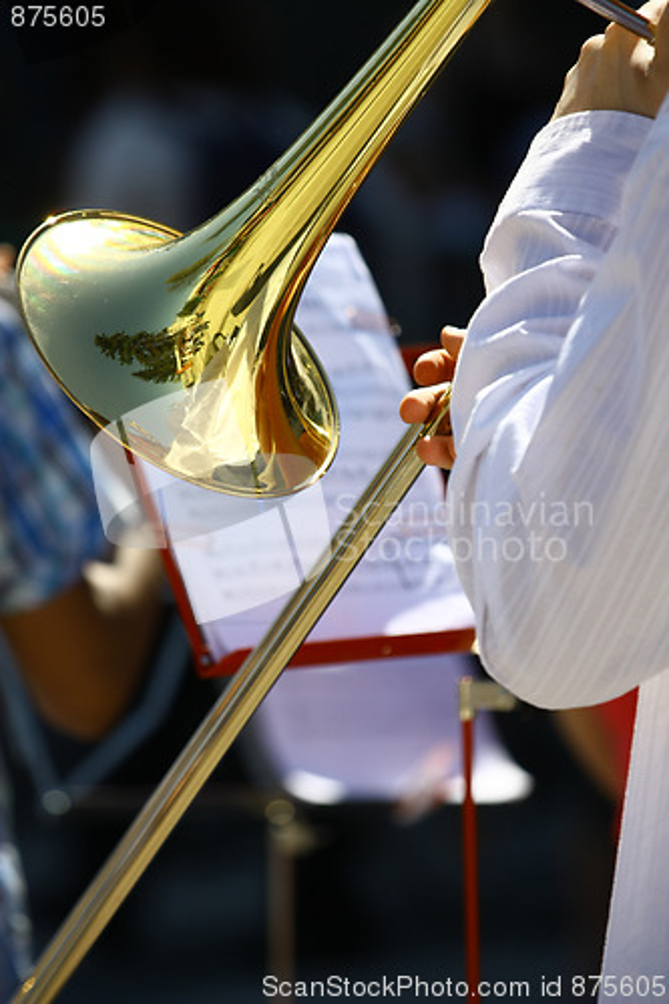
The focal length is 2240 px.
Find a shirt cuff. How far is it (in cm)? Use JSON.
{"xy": [577, 165], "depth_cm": 130.6}
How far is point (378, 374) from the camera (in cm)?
181.9
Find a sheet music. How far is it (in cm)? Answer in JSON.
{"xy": [304, 525], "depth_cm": 163.3}
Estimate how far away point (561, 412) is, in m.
1.237
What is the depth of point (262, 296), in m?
1.450
